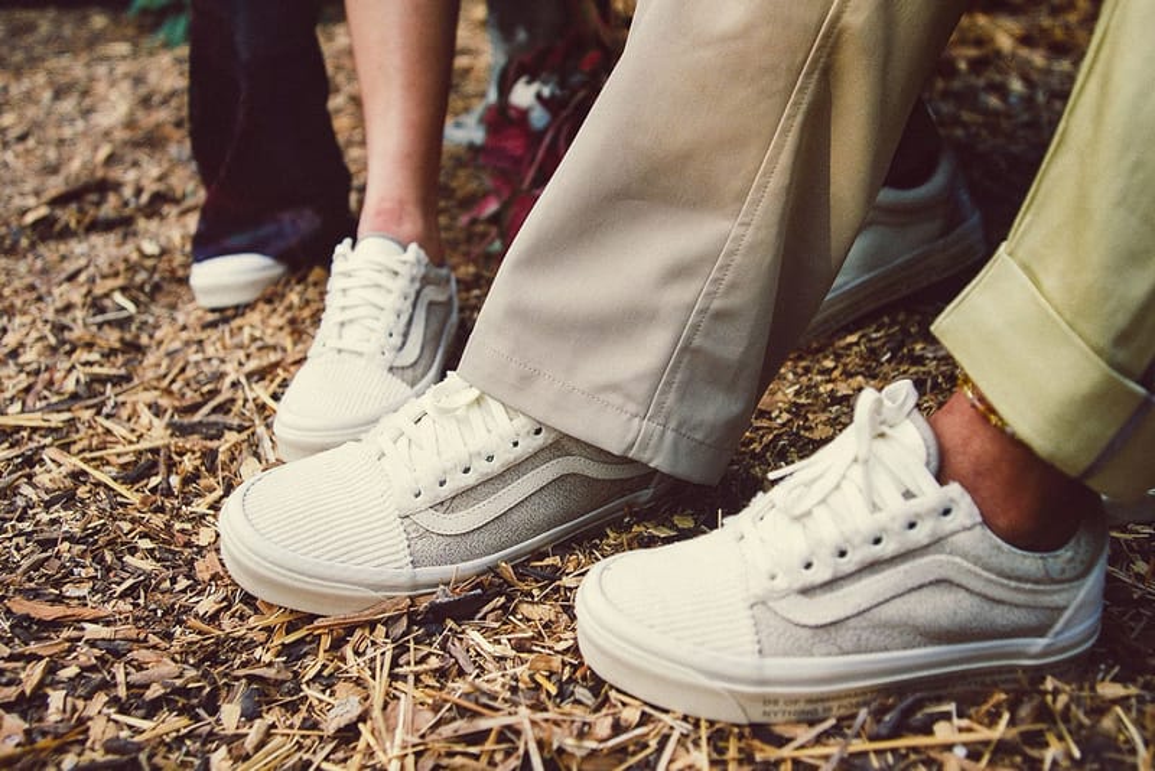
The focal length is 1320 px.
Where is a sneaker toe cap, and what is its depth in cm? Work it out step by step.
Pixel: (316, 532)
Edge pixels: (221, 543), (400, 521)
Apparent size = √((400 − 221)² + (543 − 521)²) = 180 px
Real size ≈ 10.0 cm
Depth = focal length × real size ÷ apparent size = 1320 × 10.0 ÷ 180 = 73.3 cm
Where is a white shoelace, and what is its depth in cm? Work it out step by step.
Pixel: (840, 491)
Edge pixels: (754, 563), (916, 402)
Apparent size = √((916 − 754)² + (563 − 402)²) = 228 px
Real size ≈ 11.2 cm
Depth = focal length × real size ÷ apparent size = 1320 × 11.2 ÷ 228 = 64.8 cm
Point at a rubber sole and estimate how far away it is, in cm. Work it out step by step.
Pixel: (791, 683)
Edge pixels: (596, 670), (1073, 666)
Apparent size = √((1073 − 596)² + (670 − 666)²) = 477 px
Real size ≈ 23.4 cm
Depth = focal length × real size ÷ apparent size = 1320 × 23.4 ÷ 477 = 64.8 cm
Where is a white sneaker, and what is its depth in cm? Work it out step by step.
Pixel: (840, 589)
Edge pixels: (581, 633), (1105, 546)
Apparent size = √((1105 − 581)² + (633 − 546)²) = 531 px
Real size ≈ 25.9 cm
Depth = focal length × real size ÷ apparent size = 1320 × 25.9 ÷ 531 = 64.4 cm
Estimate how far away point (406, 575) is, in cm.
73.7
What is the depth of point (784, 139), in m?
0.653
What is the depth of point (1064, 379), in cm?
58.6
